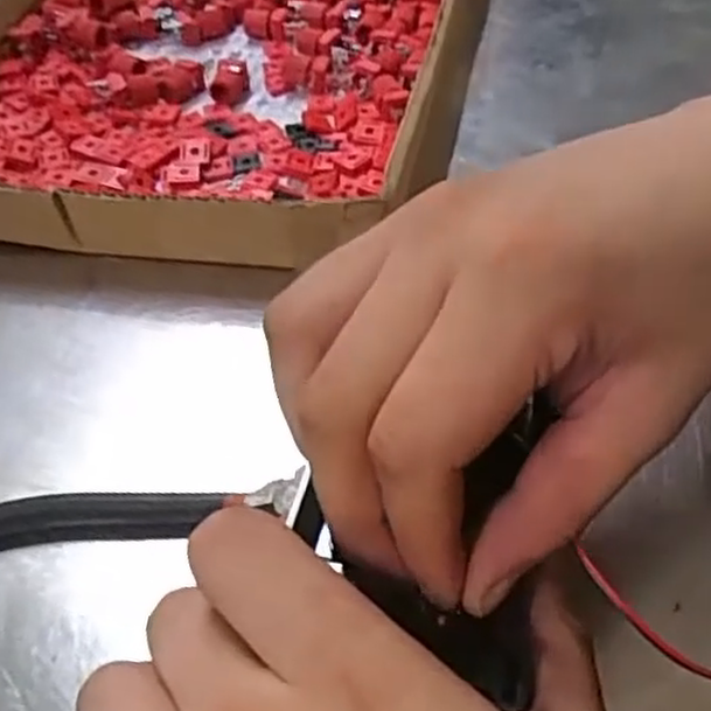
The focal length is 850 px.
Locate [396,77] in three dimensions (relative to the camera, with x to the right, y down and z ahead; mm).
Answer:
(20, -132, 415)

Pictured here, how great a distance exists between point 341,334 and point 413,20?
1.040 ft

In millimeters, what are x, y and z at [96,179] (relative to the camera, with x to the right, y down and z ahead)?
(-115, -78, 387)

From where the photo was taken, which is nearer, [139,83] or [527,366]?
[527,366]

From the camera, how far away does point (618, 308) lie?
177mm

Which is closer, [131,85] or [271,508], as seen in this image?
[271,508]

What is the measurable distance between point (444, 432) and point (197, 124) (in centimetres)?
29.2

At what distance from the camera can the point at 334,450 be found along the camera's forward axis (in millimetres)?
191

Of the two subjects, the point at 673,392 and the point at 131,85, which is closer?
the point at 673,392

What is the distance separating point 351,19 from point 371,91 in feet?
0.259

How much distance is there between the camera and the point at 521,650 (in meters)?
0.201

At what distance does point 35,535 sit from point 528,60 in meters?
0.341

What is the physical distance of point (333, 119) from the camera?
41.3 centimetres

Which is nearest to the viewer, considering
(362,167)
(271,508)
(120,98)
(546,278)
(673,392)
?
(546,278)

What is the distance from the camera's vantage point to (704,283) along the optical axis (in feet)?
0.616

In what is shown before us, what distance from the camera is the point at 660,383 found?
0.189 meters

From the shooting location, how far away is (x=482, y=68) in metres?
0.447

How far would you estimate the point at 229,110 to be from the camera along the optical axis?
424 mm

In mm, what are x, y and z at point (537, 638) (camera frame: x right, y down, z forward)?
(44, 69, 204)

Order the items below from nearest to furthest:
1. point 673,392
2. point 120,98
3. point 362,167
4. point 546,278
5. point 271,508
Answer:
point 546,278 → point 673,392 → point 271,508 → point 362,167 → point 120,98

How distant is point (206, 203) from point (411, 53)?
0.533 feet

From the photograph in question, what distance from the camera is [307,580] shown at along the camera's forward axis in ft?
0.603

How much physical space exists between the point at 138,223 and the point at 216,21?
0.190 meters
